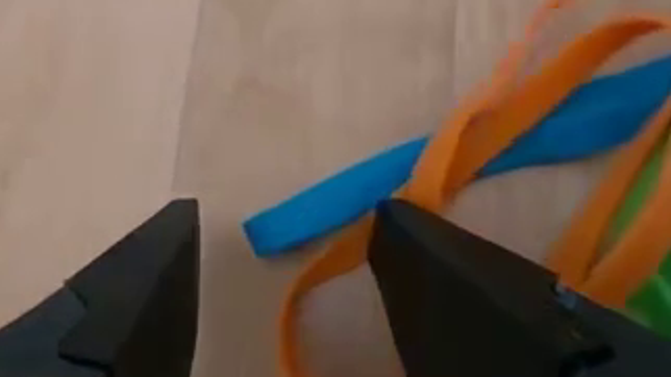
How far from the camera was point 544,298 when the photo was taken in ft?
0.251

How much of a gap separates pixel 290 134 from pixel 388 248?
27mm

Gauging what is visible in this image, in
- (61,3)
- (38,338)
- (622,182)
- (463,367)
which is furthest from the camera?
(61,3)

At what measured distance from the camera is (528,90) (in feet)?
0.364

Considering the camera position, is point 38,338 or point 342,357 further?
point 342,357

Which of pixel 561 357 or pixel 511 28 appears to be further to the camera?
pixel 511 28

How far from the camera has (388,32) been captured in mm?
120

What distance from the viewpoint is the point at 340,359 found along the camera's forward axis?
10.9 centimetres

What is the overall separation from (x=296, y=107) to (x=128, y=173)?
0.108ft

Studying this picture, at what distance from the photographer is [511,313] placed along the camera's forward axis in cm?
7.3

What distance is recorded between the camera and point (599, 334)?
7.0 cm

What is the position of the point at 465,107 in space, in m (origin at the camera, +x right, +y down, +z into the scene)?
(0.021, -0.013, 0.113)

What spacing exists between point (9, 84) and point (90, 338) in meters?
0.083

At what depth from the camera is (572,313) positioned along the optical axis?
74 millimetres

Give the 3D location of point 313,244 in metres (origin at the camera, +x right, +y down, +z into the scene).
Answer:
(-0.004, 0.009, 0.113)

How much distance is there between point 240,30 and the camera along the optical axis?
12.2 cm

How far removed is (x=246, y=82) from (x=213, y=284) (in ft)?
0.118
